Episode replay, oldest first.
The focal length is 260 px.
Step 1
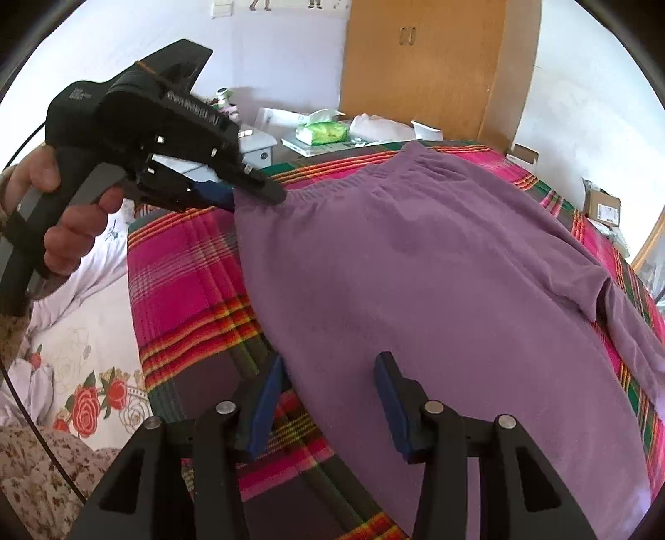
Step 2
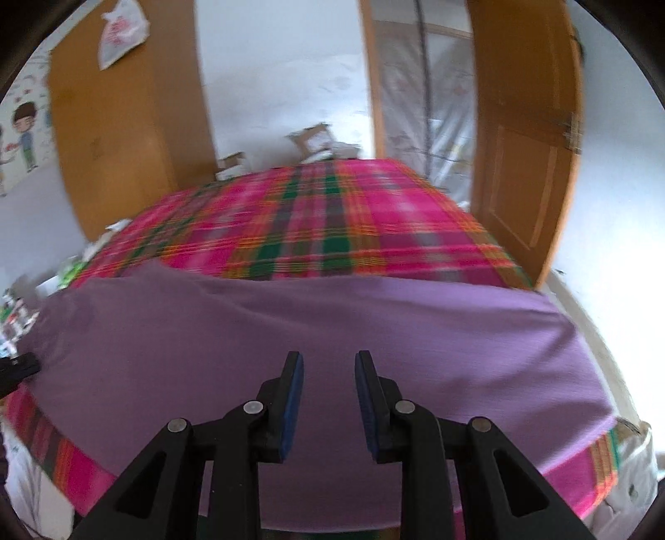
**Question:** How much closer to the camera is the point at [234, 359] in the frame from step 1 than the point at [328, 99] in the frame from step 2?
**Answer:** 1013 mm

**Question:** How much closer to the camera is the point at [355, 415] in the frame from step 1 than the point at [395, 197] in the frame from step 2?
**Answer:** 277 mm

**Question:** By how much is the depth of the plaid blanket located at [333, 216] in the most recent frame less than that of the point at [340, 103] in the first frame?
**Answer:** 830 mm

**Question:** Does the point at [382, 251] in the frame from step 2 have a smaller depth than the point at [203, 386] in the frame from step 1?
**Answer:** No

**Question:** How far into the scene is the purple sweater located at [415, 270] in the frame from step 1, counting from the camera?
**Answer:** 164 mm

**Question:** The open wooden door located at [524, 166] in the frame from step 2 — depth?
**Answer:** 959 mm

